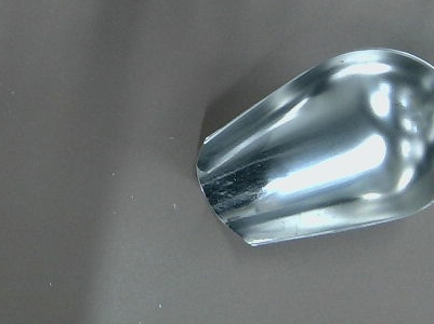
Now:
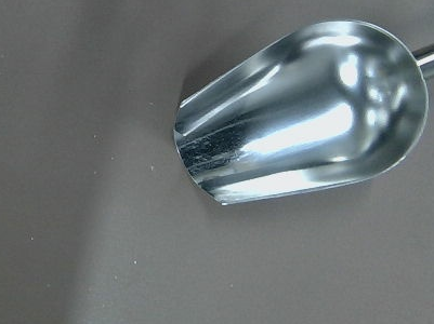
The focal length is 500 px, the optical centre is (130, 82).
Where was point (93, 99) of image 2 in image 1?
[110, 136]
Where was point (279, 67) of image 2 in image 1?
[307, 99]
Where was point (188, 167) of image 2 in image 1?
[214, 205]
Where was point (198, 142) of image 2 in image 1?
[223, 178]
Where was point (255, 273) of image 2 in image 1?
[287, 315]
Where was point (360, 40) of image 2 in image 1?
[392, 68]
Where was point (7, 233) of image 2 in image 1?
[23, 280]
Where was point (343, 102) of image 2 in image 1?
[376, 133]
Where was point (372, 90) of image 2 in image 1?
[406, 120]
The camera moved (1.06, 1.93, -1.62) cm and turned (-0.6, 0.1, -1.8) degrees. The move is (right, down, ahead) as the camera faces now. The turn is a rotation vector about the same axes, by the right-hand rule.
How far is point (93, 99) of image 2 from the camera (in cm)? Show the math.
Match in image 1: (110, 136)
Lens distortion: small
With the camera's turn undone = (110, 136) rotated by (0.6, -0.1, 1.8) degrees = (108, 130)
Disparity in y = 130 - 99 = 31 px
Pixels from centre = 130 - 82 = 48 px
Depth = (focal length * move down - pixels from centre * move ahead) / disparity = (500 * 1.93 - 48 * (-1.62)) / 31 = (965 - (-77.76)) / 31 = 1042.76 / 31 = 33.6 cm
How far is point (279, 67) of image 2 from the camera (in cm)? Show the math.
Match in image 1: (307, 99)
Lens distortion: small
With the camera's turn undone = (307, 99) rotated by (0.6, -0.1, 1.8) degrees = (305, 99)
Disparity in y = 99 - 67 = 32 px
Pixels from centre = 99 - 82 = 17 px
Depth = (focal length * move down - pixels from centre * move ahead) / disparity = (500 * 1.93 - 17 * (-1.62)) / 32 = (965 - (-27.54)) / 32 = 992.54 / 32 = 31.0 cm
